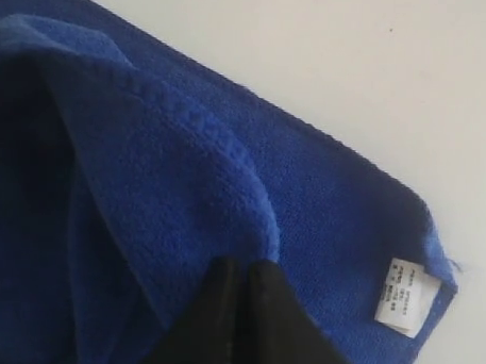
- in this photo, which way does the white tag have to slide to end up at the blue towel at pixel (x=47, y=310): right or left?
- Left
- Compared with 43 mm, is the white tag wider?
- No
